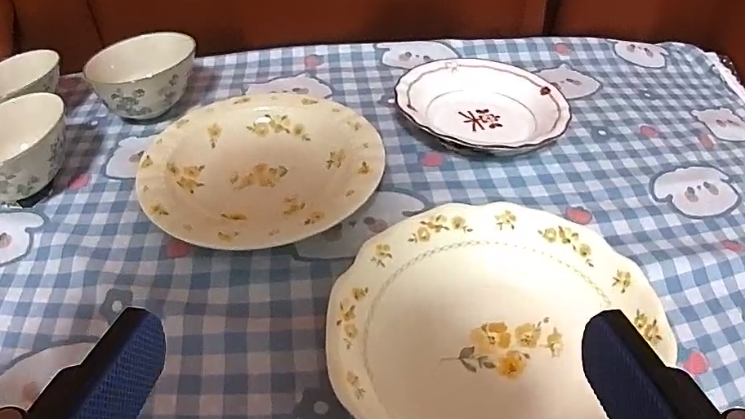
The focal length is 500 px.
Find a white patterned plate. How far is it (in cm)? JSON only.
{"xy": [487, 106], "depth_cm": 52.6}
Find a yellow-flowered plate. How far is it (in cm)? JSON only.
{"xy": [260, 168], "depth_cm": 43.7}
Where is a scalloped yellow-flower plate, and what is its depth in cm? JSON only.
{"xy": [455, 319], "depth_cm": 31.2}
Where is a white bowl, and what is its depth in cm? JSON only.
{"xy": [146, 80], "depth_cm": 44.4}
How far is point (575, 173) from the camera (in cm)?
44.9
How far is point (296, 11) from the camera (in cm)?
61.8
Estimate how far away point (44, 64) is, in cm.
50.6
